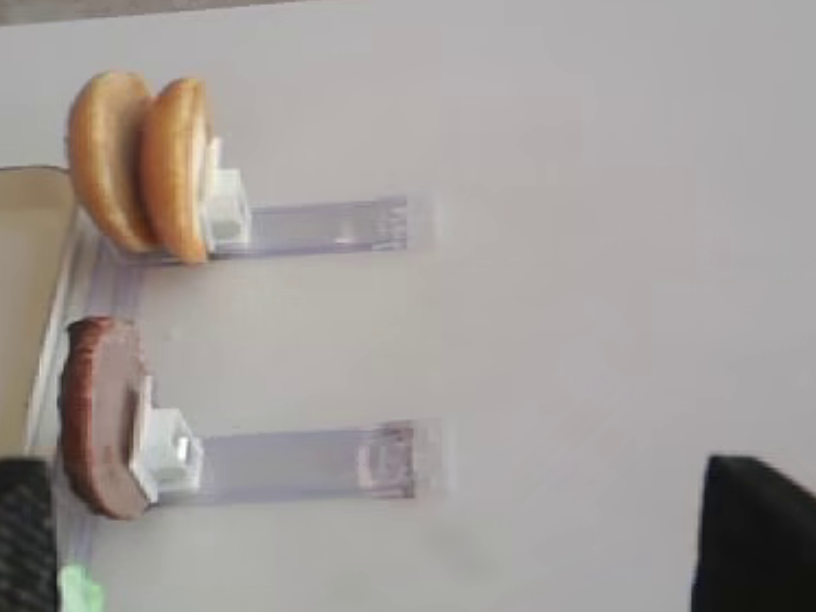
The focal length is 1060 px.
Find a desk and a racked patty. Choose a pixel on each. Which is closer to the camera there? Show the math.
Desk: pixel (657, 252), depth ≈ 55.2 cm
Racked patty: pixel (103, 416), depth ≈ 43.6 cm
Depths: 43.6 < 55.2
Closer: racked patty
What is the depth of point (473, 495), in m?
0.480
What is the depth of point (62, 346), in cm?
55.8
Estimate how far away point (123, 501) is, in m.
0.453
